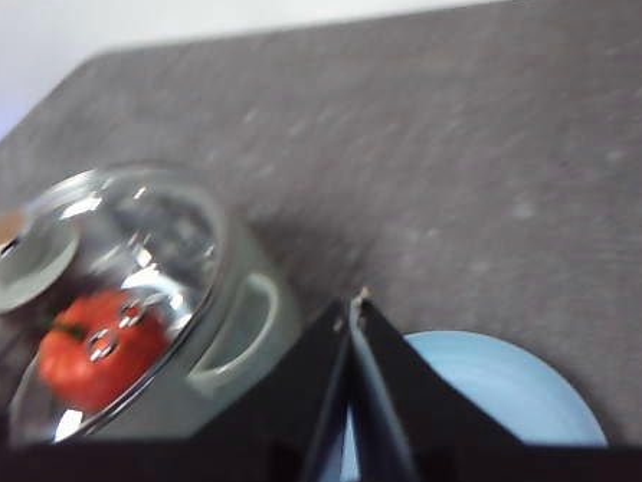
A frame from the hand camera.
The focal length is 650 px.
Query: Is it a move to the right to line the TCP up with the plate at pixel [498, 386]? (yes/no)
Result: Yes.
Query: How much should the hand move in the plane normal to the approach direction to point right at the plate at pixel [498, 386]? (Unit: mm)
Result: Right 93mm, down 189mm.
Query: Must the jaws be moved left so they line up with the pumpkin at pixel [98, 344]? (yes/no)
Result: Yes.
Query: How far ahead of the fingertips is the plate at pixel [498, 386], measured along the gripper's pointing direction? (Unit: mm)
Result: ~220mm.
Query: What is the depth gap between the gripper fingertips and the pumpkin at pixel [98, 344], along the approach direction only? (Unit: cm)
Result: ~23.0cm.
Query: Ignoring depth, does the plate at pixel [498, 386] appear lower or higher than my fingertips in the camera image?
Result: Lower.
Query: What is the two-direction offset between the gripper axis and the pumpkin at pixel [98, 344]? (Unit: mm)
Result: Left 158mm, down 165mm.
